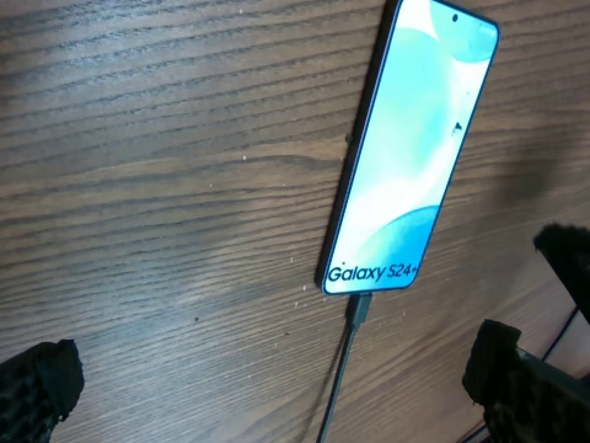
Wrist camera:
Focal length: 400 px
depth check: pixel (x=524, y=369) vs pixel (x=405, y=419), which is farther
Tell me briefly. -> Measured from the camera, the farther of pixel (x=524, y=369) and pixel (x=405, y=419) is pixel (x=405, y=419).
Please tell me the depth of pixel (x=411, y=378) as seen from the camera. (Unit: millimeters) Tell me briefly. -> Pixel (x=411, y=378) sits 327 millimeters from the camera.
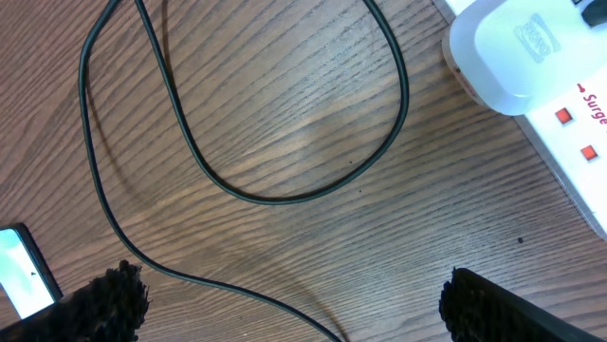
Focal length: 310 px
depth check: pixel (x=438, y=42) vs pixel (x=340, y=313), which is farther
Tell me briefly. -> Measured from the camera, the farther of pixel (x=438, y=42) and pixel (x=340, y=313) is pixel (x=340, y=313).
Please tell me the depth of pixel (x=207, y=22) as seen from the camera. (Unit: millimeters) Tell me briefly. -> Pixel (x=207, y=22) sits 204 millimeters from the camera.
